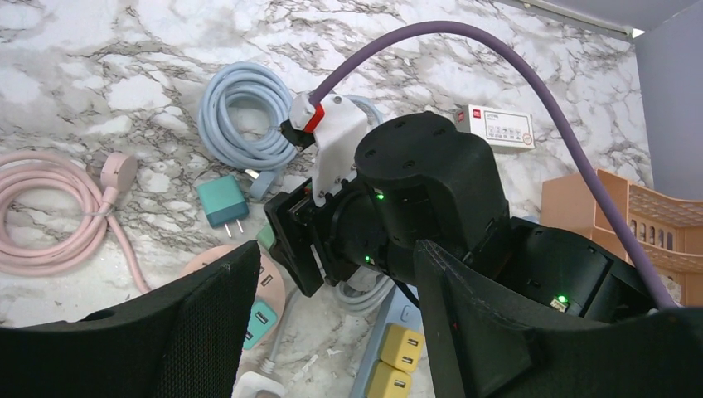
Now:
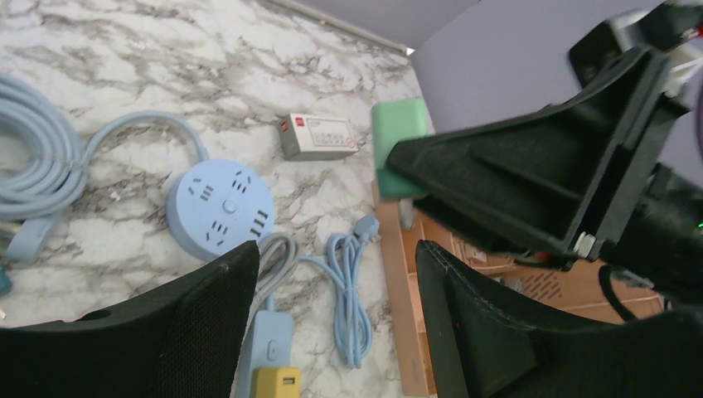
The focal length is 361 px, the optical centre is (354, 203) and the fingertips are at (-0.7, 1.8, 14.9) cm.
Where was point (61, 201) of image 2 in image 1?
[282, 160]
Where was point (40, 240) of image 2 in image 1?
[267, 186]
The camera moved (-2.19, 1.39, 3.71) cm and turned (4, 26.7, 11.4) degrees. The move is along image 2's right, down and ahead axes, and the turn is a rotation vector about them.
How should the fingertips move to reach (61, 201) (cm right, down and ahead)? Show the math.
Same point in image 1: (282, 160)
Lens distortion: small
With the camera's turn undone = (282, 160) rotated by (-4, -26.7, -11.4) degrees = (67, 217)
Shift in y = 217 - 201 = 16 px
Pixels from centre = 217 - 203 = 14 px
Depth = (focal length * move down - pixels from centre * move ahead) / shift = (361 * 1.39 - 14 * 3.71) / 16 = (501.79 - 51.94) / 16 = 449.85 / 16 = 28.1 cm
Right of the camera ~ -23.2 cm
Down from the camera ~ -0.2 cm
From the fingertips = (right, down, depth) - fingertips = (-23.2, -0.2, 28.1) - (-0.7, 1.8, 14.9) = (-22.5, -2.0, 13.2) cm
Would closing now pinch that exact spot? no
